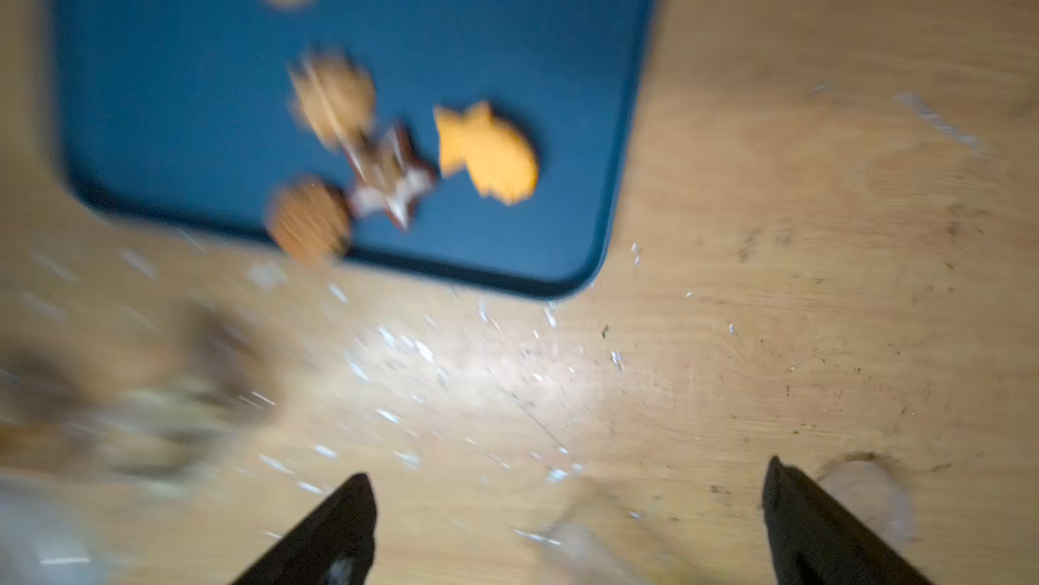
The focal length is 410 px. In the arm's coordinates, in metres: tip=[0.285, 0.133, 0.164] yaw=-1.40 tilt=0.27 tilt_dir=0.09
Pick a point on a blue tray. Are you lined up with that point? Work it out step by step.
Blue tray: pixel (162, 84)
Where the gripper would land: (563, 297)
Error right in the image ~ -0.220 m
Error up in the image ~ 0.111 m
Image right, in the arm's axes = (cos(yaw), sin(yaw)) = (cos(-1.40), sin(-1.40)) = (0.170, -0.985)
Image up, in the arm's axes = (-sin(yaw), cos(yaw)) = (0.985, 0.170)
Move = error right * image right + error up * image up = -0.220 * (0.170, -0.985) + 0.111 * (0.985, 0.170) = (0.072, 0.236) m
New position = tip + move = (0.285, 0.133) + (0.072, 0.236) = (0.357, 0.369) m
Distance to move = sqrt(0.072**2 + 0.236**2) = 0.247 m
Lined up (within 0.02 m)? 0.247 >= 0.02, so no
